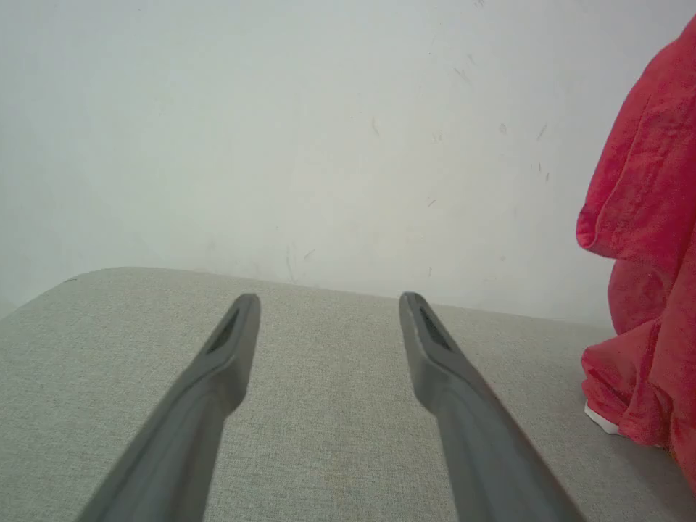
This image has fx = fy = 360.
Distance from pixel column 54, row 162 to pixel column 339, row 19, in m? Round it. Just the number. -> 0.53
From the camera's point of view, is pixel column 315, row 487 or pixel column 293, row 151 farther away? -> pixel column 293, row 151
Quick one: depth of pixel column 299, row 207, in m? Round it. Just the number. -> 0.62
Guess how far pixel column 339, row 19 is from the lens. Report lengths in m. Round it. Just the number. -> 0.51
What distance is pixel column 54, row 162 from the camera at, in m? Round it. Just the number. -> 0.59
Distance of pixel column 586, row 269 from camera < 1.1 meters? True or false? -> true
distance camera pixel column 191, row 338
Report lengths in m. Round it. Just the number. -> 0.36
